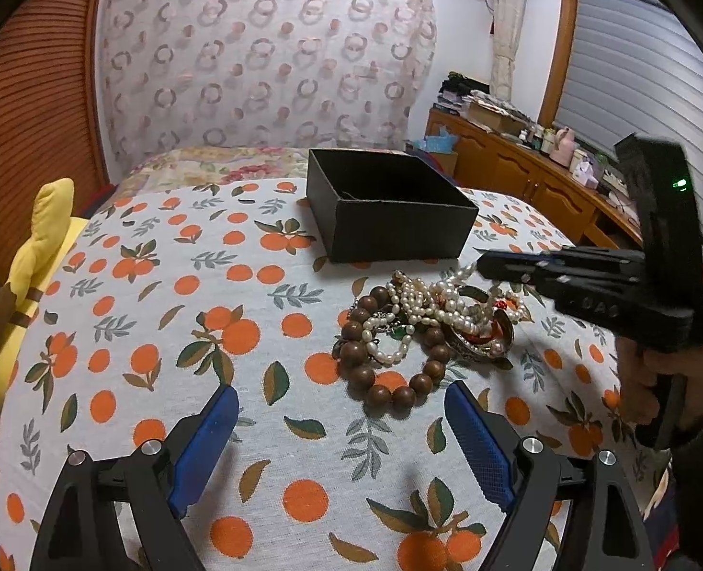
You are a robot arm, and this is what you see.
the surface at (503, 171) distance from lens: 1.482 meters
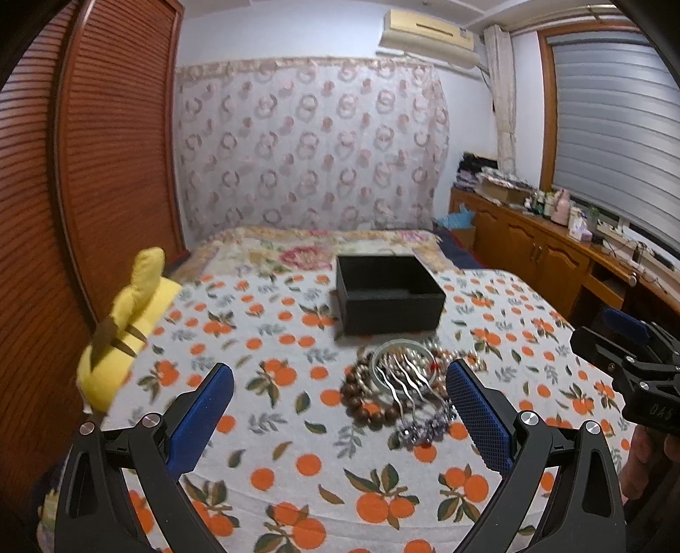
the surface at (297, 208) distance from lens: 2.147 meters
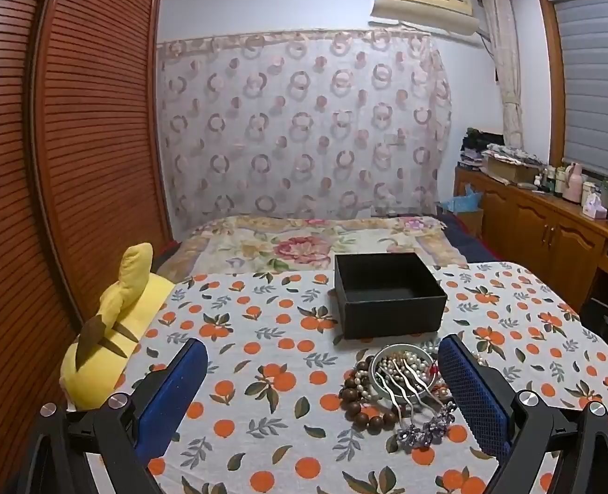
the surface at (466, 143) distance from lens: 2.025 meters
